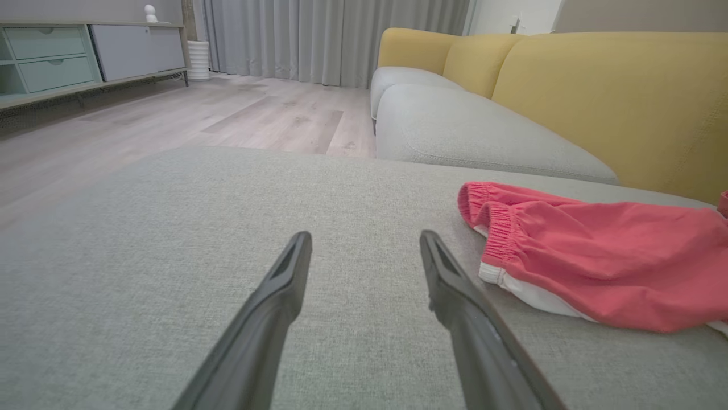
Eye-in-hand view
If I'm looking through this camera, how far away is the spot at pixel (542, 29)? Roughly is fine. Looks like 167 cm.
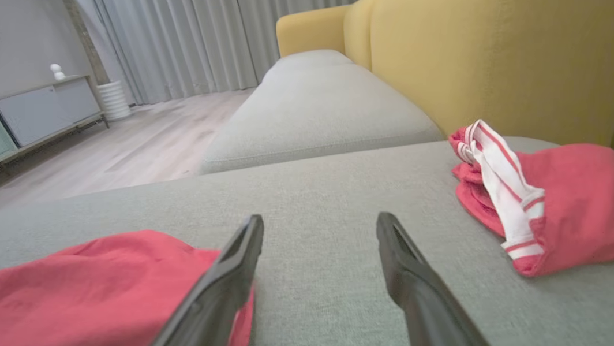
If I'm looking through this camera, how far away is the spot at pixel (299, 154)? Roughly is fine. Looks like 61 cm.
